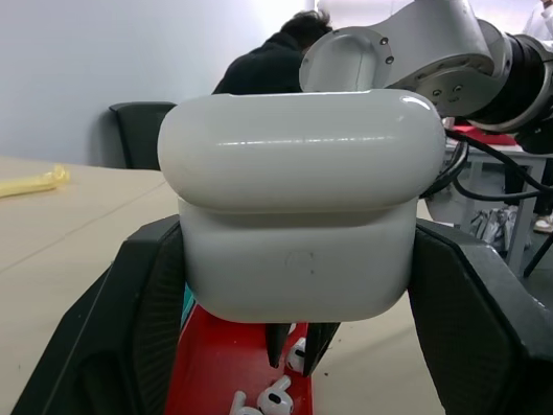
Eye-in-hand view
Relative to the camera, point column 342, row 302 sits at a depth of 88 millimetres.
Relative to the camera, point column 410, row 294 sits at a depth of 94 millimetres.
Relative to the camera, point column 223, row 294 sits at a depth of 88 millimetres.
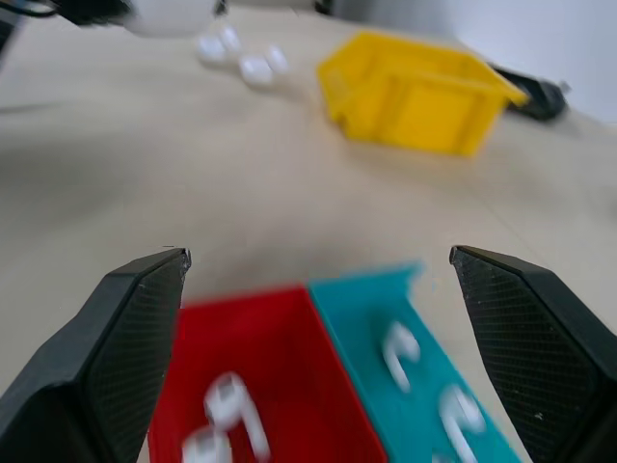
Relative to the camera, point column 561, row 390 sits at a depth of 62 millimetres.
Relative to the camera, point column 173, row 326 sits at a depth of 88 millimetres.
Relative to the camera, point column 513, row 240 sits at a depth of 313 millimetres.
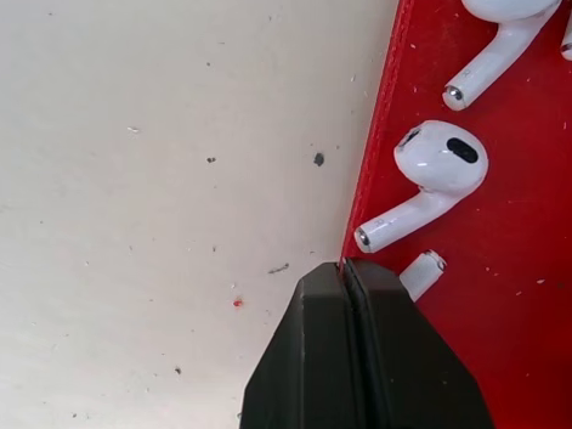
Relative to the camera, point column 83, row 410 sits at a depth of 114 millimetres.
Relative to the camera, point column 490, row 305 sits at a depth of 111 millimetres.
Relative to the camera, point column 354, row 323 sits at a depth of 73 millimetres.
